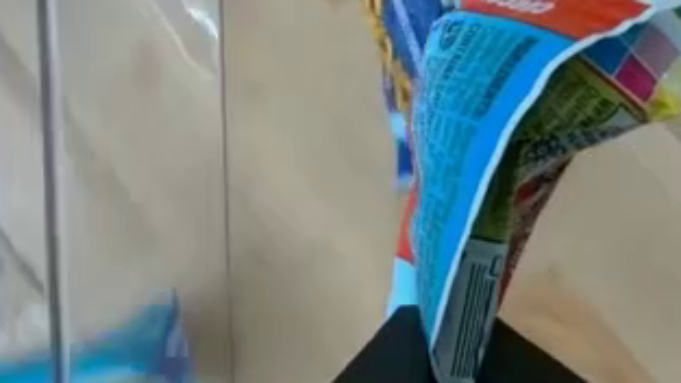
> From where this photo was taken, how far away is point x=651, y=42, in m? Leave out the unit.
0.086
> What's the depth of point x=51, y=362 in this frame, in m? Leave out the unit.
0.199
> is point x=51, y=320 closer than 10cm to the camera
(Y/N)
N
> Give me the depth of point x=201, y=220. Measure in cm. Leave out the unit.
21.6
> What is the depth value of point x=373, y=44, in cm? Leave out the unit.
19.6
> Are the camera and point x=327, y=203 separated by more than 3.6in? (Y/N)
Y
